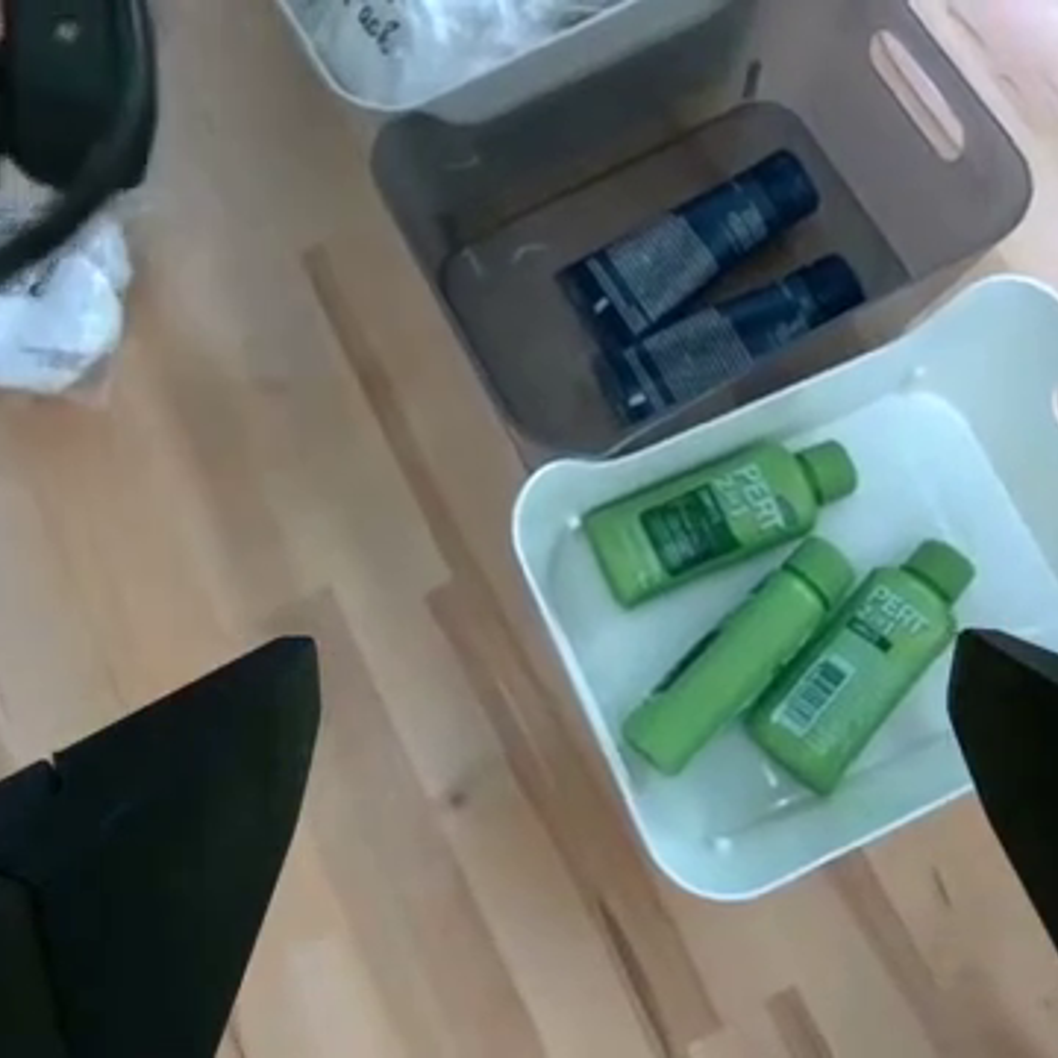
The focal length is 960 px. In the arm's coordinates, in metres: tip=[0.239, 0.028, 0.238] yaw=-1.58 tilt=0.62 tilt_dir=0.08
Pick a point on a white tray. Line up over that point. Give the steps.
White tray: pixel (938, 409)
Spot straight below the gripper: (641, 745)
Error right in the image ~ 0.121 m
Error up in the image ~ 0.130 m
Image right, in the arm's axes = (cos(yaw), sin(yaw)) = (cos(-1.58), sin(-1.58)) = (-0.009, -1.000)
Image up, in the arm's axes = (-sin(yaw), cos(yaw)) = (1.000, -0.009)
Move = error right * image right + error up * image up = 0.121 * (-0.009, -1.000) + 0.130 * (1.000, -0.009) = (0.129, -0.122) m
Target = tip + move = (0.239, 0.028) + (0.129, -0.122) = (0.368, -0.094) m
Length of the move = sqrt(0.129**2 + (-0.122)**2) = 0.178 m
Lined up to begin with (within 0.02 m)? 0.178 >= 0.02, so no
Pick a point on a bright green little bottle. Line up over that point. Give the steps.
Bright green little bottle: pixel (736, 509)
Spot straight below the gripper: (641, 745)
Error right in the image ~ 0.035 m
Error up in the image ~ 0.082 m
Image right, in the arm's axes = (cos(yaw), sin(yaw)) = (cos(-1.58), sin(-1.58)) = (-0.009, -1.000)
Image up, in the arm's axes = (-sin(yaw), cos(yaw)) = (1.000, -0.009)
Move = error right * image right + error up * image up = 0.035 * (-0.009, -1.000) + 0.082 * (1.000, -0.009) = (0.082, -0.036) m
Target = tip + move = (0.239, 0.028) + (0.082, -0.036) = (0.321, -0.008) m
Length of the move = sqrt(0.082**2 + (-0.036)**2) = 0.090 m
Lined up to begin with (within 0.02 m)? 0.090 >= 0.02, so no
